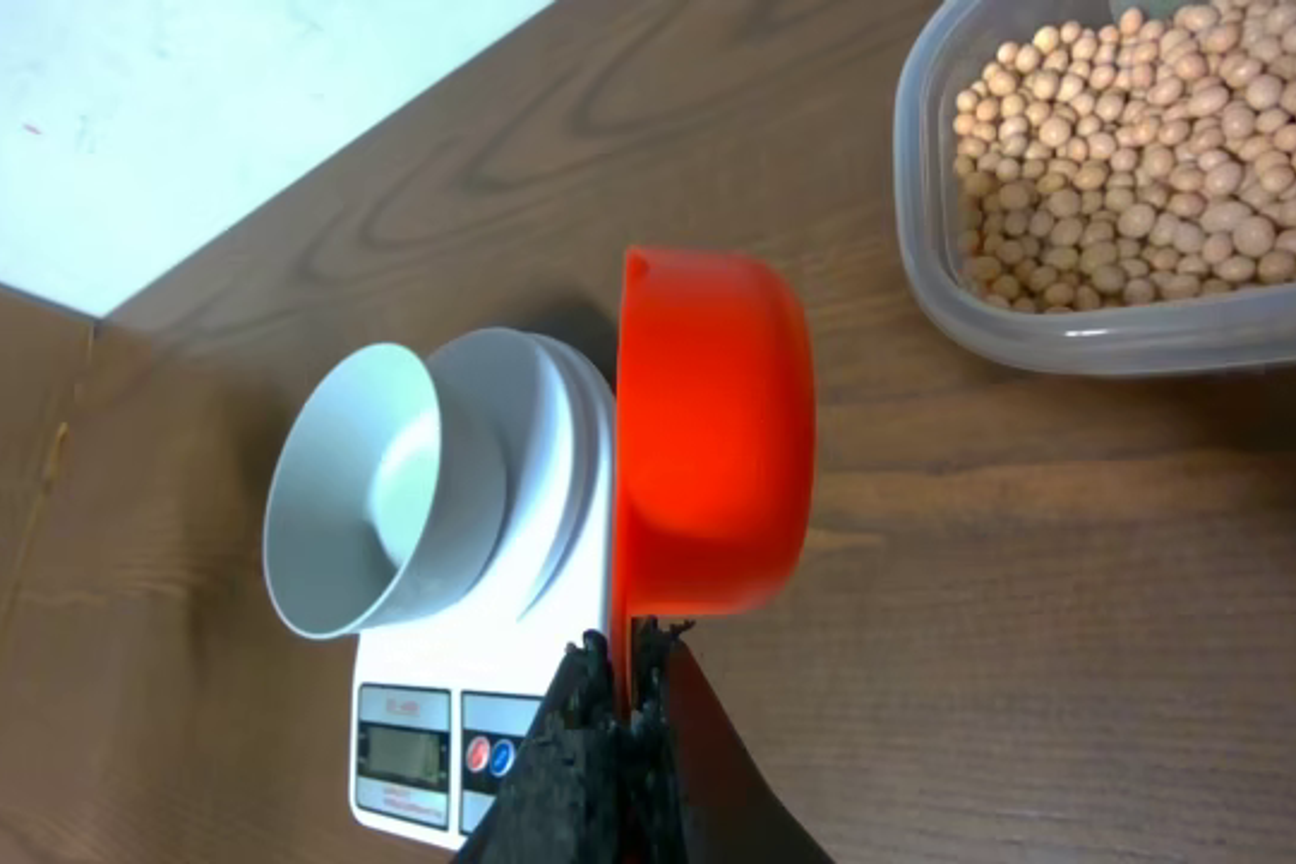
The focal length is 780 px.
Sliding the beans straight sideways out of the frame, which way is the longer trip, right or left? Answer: left
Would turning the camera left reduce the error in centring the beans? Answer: no
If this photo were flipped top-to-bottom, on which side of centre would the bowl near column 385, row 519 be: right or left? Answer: left
